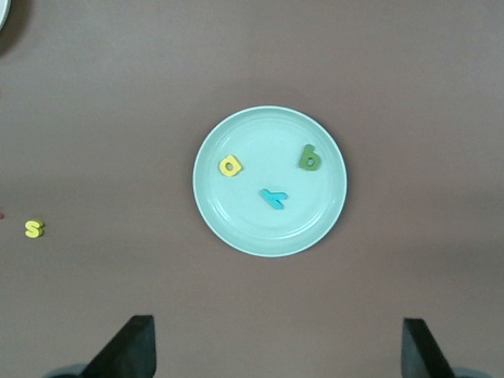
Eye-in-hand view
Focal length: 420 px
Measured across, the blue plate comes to 20 centimeters.
